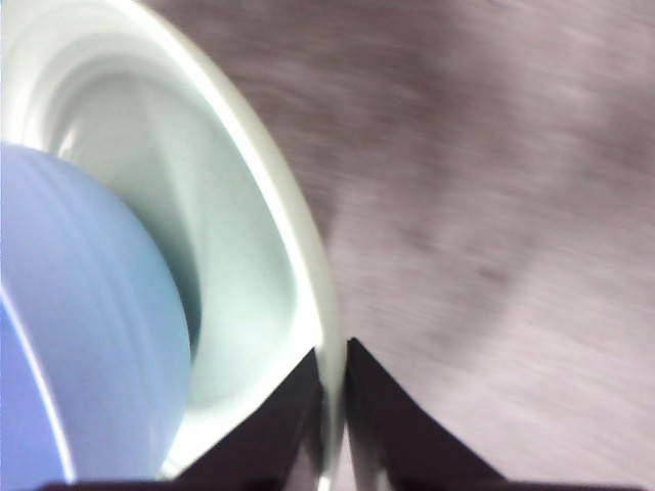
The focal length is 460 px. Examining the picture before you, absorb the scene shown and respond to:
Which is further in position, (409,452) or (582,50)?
(582,50)

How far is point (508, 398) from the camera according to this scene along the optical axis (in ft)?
0.513

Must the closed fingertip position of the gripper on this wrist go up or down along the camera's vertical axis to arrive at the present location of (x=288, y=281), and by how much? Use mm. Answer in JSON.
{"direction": "up", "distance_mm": 19}

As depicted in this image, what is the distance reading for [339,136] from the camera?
16.4 centimetres

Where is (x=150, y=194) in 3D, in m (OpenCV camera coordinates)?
(-0.058, -0.015, 0.144)

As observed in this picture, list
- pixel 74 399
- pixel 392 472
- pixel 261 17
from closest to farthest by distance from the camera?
pixel 392 472 < pixel 74 399 < pixel 261 17

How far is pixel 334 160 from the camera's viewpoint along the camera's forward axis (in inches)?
6.57

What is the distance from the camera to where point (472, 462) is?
2.74 inches

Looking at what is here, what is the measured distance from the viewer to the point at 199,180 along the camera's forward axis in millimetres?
134

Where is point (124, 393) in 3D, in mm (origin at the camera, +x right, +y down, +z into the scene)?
(-49, 34, 107)

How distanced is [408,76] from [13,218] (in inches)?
4.53

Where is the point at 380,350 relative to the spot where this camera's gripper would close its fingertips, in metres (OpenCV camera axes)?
(0.016, 0.011, 0.052)

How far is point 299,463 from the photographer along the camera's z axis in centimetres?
7.8

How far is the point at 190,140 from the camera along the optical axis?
0.131 meters

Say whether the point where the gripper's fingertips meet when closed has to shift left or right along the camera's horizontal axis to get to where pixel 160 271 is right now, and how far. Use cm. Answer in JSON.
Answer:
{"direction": "left", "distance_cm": 5.1}

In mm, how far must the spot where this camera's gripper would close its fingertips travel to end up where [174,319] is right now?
48

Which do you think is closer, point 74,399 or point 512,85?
point 74,399

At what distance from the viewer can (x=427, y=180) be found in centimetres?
15.3

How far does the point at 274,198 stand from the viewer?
103 millimetres

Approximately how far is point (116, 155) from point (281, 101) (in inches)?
2.38

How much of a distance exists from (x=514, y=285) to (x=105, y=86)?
14.0 centimetres

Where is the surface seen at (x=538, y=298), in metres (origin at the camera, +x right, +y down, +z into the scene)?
(0.064, 0.017, 0.145)

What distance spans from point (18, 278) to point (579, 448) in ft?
0.539

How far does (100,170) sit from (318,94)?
7.7 centimetres

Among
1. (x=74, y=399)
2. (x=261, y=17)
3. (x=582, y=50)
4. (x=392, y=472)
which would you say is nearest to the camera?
(x=392, y=472)
